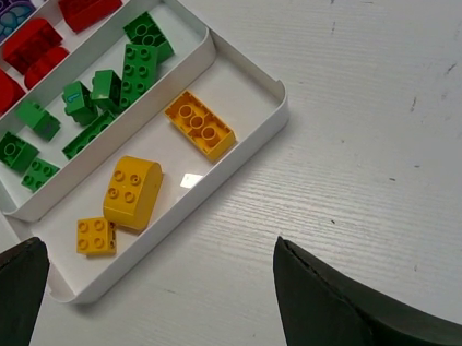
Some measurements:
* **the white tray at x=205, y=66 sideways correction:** Right 0.031 metres.
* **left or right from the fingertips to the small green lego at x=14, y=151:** Left.
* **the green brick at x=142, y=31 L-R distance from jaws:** Left 0.033 metres.
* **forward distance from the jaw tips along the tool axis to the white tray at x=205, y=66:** 0.284 metres.
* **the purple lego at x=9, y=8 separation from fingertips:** 0.429 metres.
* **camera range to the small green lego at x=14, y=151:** 0.438 metres.
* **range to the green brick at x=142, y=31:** 0.436 metres.
